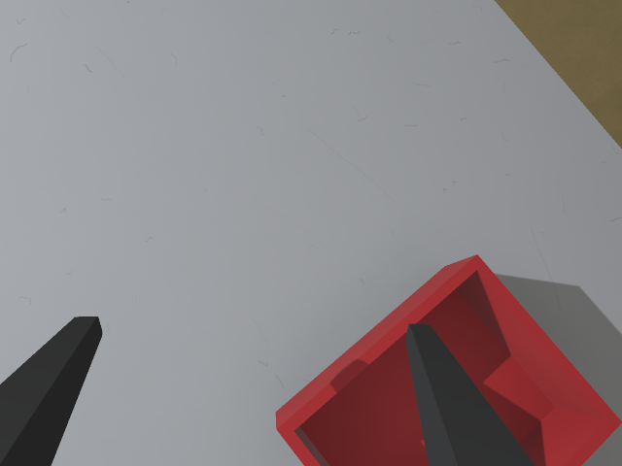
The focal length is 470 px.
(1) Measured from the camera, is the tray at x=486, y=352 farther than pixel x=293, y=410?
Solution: yep
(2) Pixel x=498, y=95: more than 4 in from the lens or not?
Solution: yep
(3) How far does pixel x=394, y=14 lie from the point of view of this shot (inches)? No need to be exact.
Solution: It's about 10 in away.
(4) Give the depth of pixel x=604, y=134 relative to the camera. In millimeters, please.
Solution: Maybe 244 mm.
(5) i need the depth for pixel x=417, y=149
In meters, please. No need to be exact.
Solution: Somewhere near 0.23 m.
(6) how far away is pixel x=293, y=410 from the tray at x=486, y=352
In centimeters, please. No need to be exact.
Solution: Around 9 cm.
